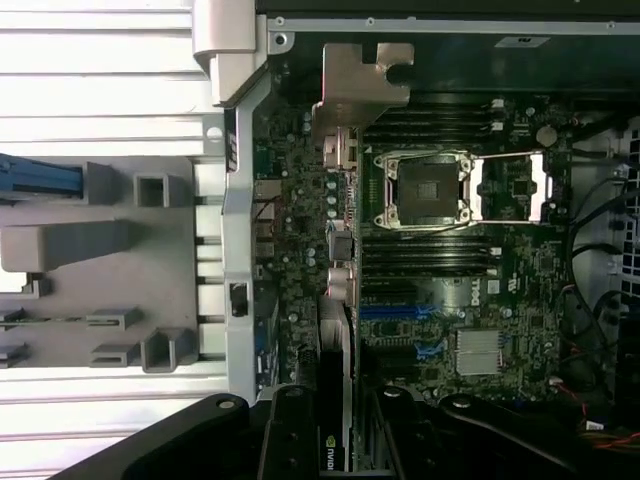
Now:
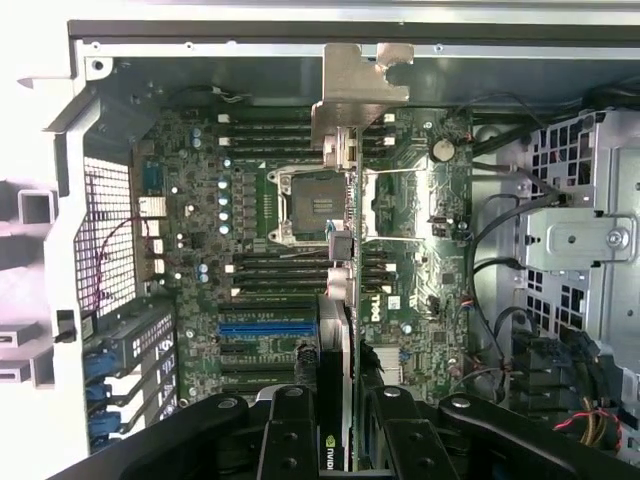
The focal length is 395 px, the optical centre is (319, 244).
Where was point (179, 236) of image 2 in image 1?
[288, 220]
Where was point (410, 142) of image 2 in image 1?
[512, 128]
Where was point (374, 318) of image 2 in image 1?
[474, 302]
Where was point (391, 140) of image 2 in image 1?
[500, 125]
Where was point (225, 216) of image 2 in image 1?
[333, 200]
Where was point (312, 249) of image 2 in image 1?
[415, 233]
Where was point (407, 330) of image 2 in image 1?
[507, 314]
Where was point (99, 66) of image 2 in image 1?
[280, 41]
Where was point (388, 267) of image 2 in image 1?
[493, 251]
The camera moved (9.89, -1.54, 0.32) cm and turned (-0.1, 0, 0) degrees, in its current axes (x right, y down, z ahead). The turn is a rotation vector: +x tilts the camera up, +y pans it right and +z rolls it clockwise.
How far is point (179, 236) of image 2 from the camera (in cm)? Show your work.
Match in image 1: (288, 220)
Lens distortion: small
Without the rotation = (288, 220) rotated by (0.1, 0, 0) degrees = (288, 219)
Disparity in x = 288 - 179 = 109 px
Pixels from centre = 288 - 319 = -31 px
Depth = (focal length * move right - pixels from centre * move ahead) / disparity = (395 * 9.89 - (-31) * 0.32) / 109 = (3906.55 - (-9.92)) / 109 = 3916.47 / 109 = 35.9 cm
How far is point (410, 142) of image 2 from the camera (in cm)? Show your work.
Match in image 1: (512, 128)
Lens distortion: small
Without the rotation = (512, 128) rotated by (0.1, 0, 0) degrees = (512, 127)
Disparity in x = 512 - 410 = 102 px
Pixels from centre = 512 - 319 = 193 px
Depth = (focal length * move right - pixels from centre * move ahead) / disparity = (395 * 9.89 - 193 * 0.32) / 102 = (3906.55 - 61.76) / 102 = 3844.79 / 102 = 37.7 cm
